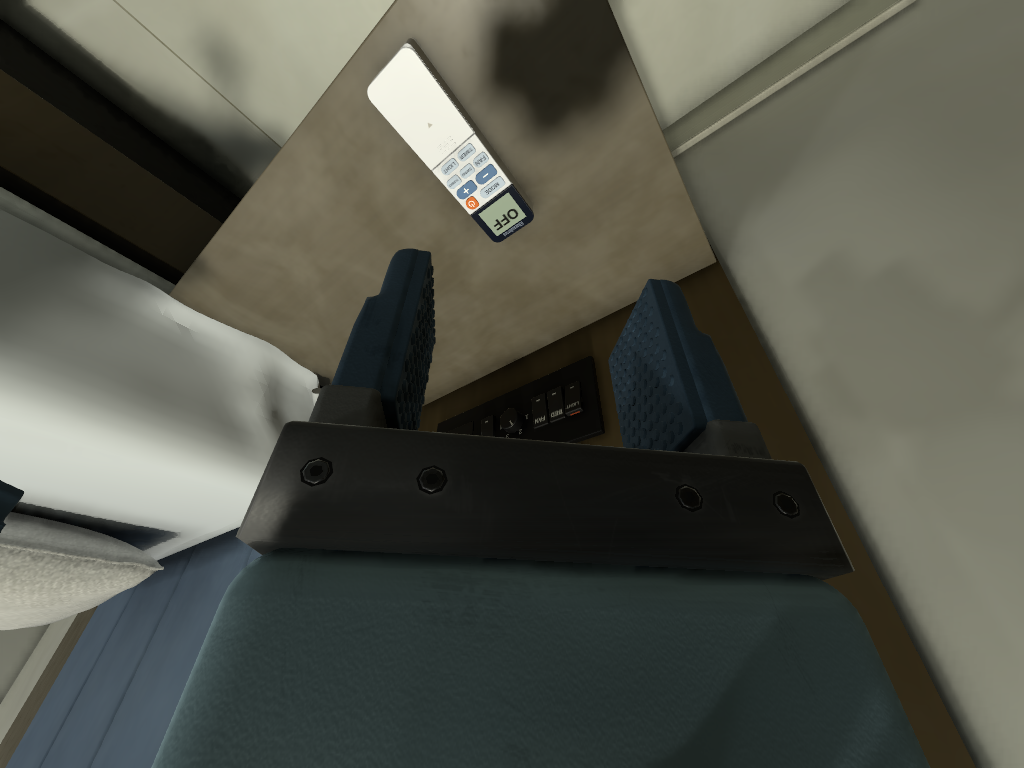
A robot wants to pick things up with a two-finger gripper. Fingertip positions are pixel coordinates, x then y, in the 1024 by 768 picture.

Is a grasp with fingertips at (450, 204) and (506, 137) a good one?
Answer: Yes

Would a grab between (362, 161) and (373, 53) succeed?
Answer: No

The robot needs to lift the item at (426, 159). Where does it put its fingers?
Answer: [[432, 178], [493, 126]]

